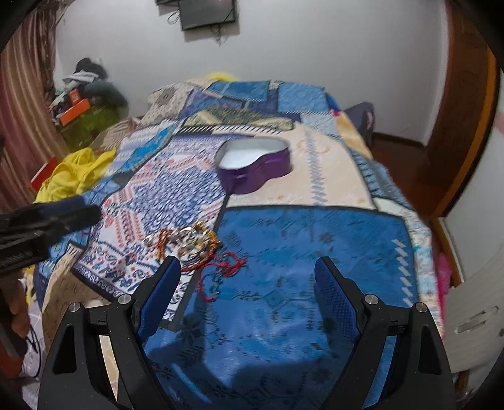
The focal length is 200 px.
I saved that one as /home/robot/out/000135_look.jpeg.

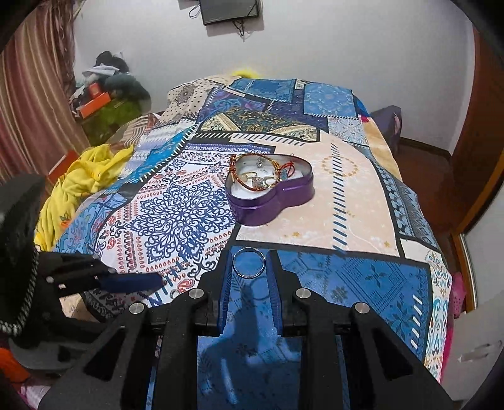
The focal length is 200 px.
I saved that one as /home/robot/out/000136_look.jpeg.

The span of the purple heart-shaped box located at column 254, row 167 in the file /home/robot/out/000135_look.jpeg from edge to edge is 9.3 cm.
